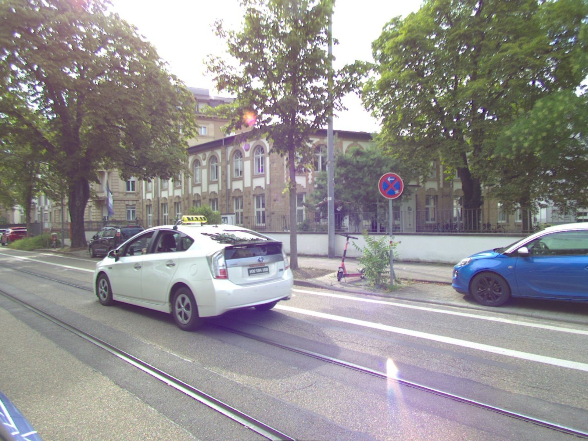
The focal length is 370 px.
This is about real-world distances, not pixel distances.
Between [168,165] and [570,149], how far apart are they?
18.3m

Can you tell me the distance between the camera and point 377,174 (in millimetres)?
19862

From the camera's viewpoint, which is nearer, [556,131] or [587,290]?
[587,290]

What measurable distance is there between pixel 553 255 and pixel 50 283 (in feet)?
37.8

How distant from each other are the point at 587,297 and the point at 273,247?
16.8 ft

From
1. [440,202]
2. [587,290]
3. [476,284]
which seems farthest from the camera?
[440,202]

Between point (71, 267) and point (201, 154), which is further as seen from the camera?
point (201, 154)

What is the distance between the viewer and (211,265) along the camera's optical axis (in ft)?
15.6

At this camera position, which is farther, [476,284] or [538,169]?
[538,169]

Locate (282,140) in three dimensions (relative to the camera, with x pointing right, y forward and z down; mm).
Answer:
(-342, 10846, -2312)

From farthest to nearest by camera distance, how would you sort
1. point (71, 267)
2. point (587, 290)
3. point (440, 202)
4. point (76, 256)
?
point (440, 202), point (76, 256), point (71, 267), point (587, 290)

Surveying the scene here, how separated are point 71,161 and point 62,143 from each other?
119 cm

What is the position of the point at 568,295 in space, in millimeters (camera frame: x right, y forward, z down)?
(4399, 5933, 1170)

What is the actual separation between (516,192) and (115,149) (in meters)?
20.0

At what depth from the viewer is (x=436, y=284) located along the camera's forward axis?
9.13m

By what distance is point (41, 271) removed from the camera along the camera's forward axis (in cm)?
1289

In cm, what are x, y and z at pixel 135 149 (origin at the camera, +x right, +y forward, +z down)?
(-1032, 2367, -451)

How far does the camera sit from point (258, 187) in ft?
86.7

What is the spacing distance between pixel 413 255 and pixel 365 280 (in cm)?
451

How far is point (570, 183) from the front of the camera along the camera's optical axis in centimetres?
1575

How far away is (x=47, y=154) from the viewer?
22576mm

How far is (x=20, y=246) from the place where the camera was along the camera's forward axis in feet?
95.3

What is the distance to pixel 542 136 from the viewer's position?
14.8 m
